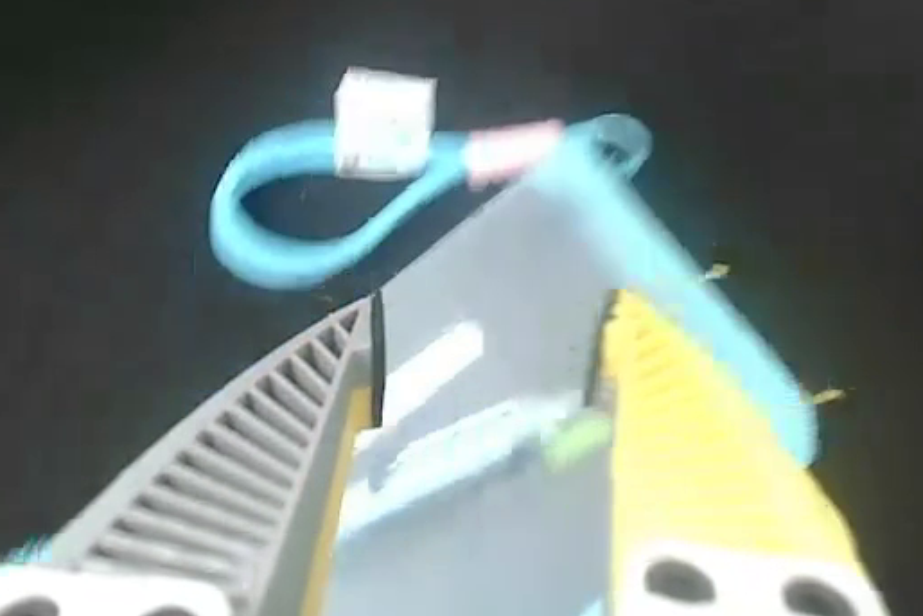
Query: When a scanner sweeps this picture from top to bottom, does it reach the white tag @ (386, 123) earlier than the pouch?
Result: Yes.
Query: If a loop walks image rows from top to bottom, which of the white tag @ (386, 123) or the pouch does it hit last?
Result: The pouch.
